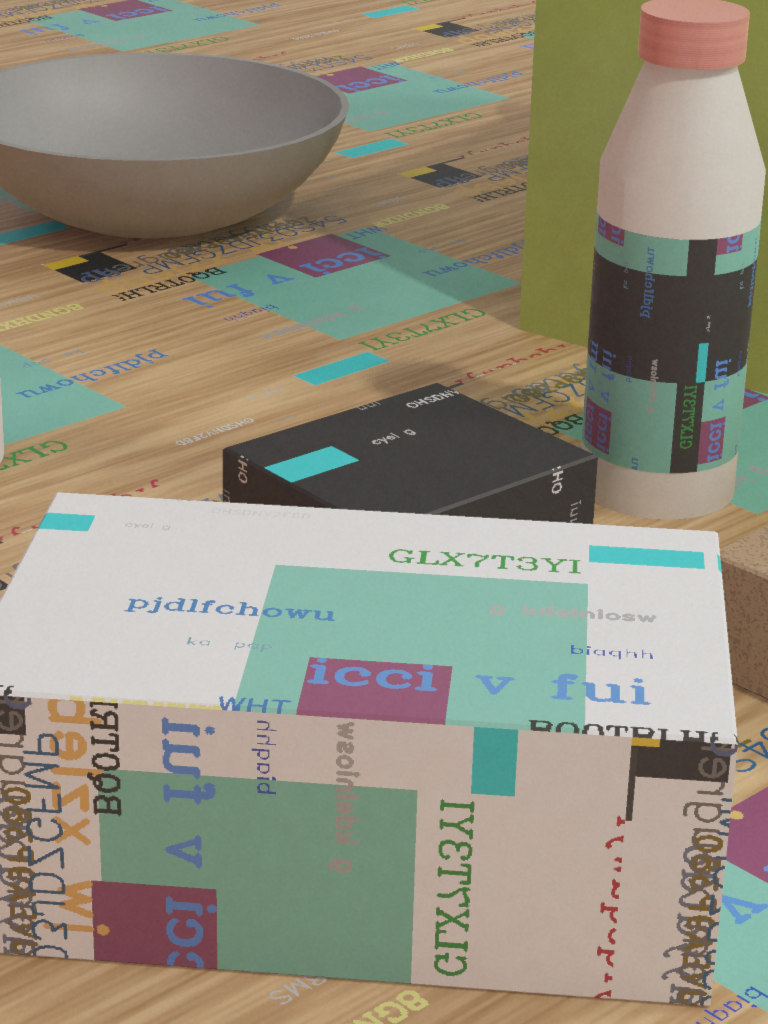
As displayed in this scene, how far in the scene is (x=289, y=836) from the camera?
0.455 meters

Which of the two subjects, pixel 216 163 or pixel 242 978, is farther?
pixel 216 163

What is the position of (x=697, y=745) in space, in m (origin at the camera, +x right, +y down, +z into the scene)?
(0.060, 0.045, 0.438)

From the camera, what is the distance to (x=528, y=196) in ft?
2.589

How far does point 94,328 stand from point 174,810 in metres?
0.374

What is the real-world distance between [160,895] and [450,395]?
0.253 metres

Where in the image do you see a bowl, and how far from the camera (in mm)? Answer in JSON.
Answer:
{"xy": [161, 125], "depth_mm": 971}

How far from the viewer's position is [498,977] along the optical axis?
0.465m

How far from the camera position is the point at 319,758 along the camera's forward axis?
1.465ft

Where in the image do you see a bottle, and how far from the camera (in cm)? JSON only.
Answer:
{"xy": [675, 269], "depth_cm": 63.8}

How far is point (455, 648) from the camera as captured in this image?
0.467 meters

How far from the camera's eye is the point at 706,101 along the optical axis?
2.055 feet

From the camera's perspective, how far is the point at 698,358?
0.651 m

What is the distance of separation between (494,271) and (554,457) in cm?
23.8

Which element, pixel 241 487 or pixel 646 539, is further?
pixel 241 487

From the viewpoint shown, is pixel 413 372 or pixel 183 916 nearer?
pixel 183 916

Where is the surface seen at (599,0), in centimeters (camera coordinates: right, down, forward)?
(7.1, -16.8, 74.7)

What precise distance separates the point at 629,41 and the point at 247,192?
179 millimetres

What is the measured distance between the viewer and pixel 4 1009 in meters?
0.458
